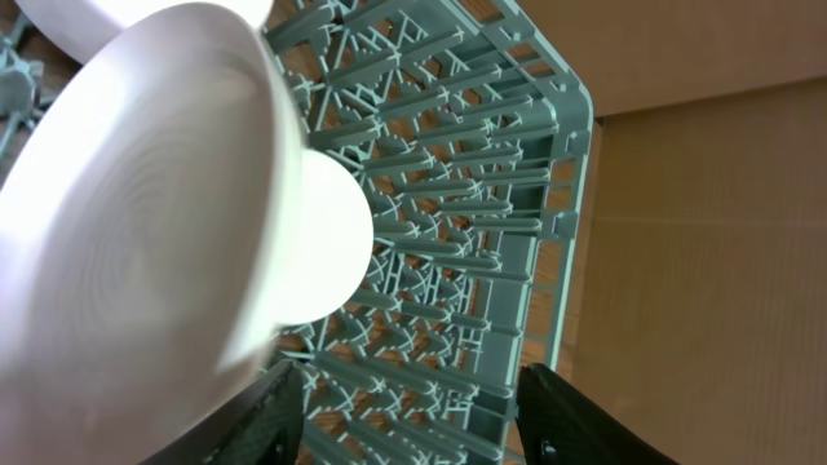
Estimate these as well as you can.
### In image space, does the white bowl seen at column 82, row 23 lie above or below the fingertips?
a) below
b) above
b

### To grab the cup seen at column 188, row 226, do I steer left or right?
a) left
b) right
a

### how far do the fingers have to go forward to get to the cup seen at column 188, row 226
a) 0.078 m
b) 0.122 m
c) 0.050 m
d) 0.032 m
c

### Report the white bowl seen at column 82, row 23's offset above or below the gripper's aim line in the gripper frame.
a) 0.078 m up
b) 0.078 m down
a

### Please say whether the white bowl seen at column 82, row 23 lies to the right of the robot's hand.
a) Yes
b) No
b

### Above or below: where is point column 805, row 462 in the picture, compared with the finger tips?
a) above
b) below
b

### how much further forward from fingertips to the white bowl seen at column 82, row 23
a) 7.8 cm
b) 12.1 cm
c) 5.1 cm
b

